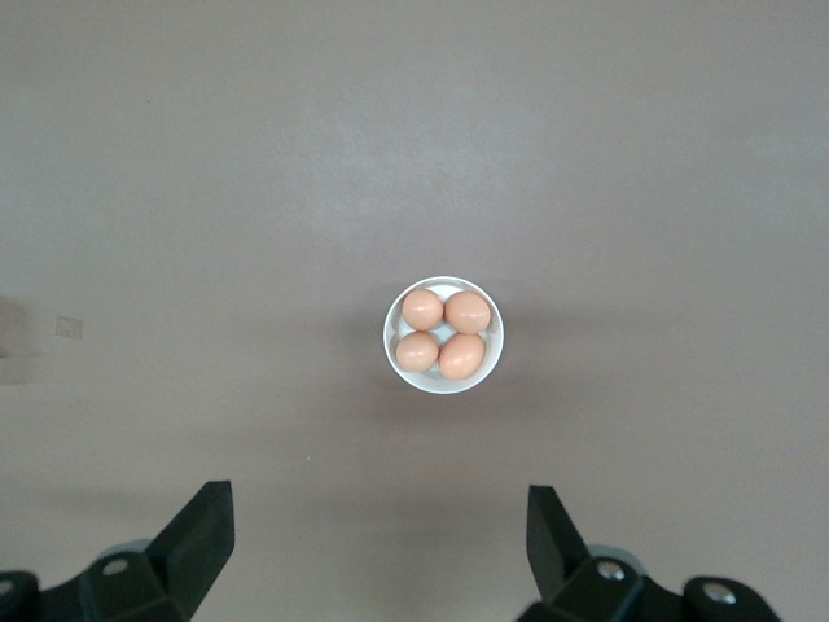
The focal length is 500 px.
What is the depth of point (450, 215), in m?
0.528
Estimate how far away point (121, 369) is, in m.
0.561
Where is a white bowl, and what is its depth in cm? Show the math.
Pixel: (430, 381)
Edge pixels: (384, 334), (503, 334)
Size in the image = 503 - 384 = 119 px
Real size ≈ 12.0 cm
Depth = focal length · real size / size in the image = 500 · 12.0 / 119 = 50.4 cm
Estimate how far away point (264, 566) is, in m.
0.598
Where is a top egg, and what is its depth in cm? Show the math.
Pixel: (421, 310)
Edge pixels: (402, 309), (443, 309)
Size in the image = 443 - 402 = 41 px
Real size ≈ 4.1 cm
Depth = focal length · real size / size in the image = 500 · 4.1 / 41 = 50.0 cm
